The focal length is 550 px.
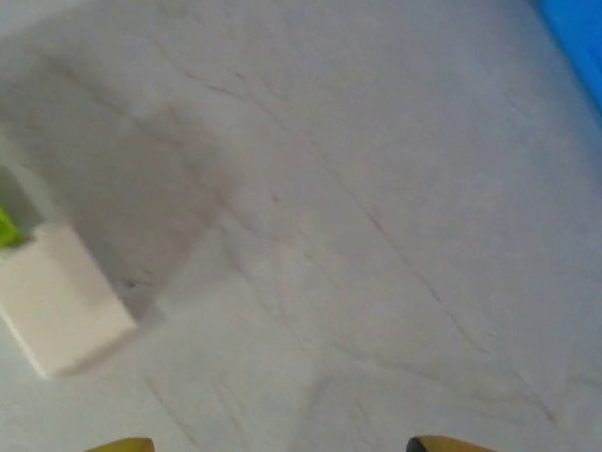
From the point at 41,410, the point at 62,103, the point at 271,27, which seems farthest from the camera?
the point at 271,27

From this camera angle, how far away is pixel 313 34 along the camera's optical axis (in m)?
0.222

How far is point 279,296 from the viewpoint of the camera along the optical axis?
0.638 ft

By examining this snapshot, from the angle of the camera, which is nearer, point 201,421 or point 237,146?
point 201,421

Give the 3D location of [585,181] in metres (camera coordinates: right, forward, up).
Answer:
(0.116, 0.232, 0.018)

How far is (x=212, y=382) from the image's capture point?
183 millimetres

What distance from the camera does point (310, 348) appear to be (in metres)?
0.192

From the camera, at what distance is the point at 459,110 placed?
0.227 meters

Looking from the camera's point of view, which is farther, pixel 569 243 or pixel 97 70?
pixel 569 243

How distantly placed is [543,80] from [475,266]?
0.088 meters

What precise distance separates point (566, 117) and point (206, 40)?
0.150 m

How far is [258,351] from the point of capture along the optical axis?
188 mm

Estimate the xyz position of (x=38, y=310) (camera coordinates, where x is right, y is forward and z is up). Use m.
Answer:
(-0.080, 0.163, -0.026)

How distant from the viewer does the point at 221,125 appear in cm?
20.5

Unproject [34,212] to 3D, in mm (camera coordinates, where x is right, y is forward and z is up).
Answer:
(-91, 184, 5)

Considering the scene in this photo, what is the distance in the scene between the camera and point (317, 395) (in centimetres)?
18.9

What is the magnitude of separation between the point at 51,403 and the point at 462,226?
0.525 feet

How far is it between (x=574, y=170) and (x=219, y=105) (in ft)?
0.479

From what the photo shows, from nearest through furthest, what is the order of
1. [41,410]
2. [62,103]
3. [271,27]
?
[41,410] < [62,103] < [271,27]

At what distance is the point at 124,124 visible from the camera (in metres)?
0.198

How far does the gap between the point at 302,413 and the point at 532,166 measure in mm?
135

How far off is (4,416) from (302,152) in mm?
136
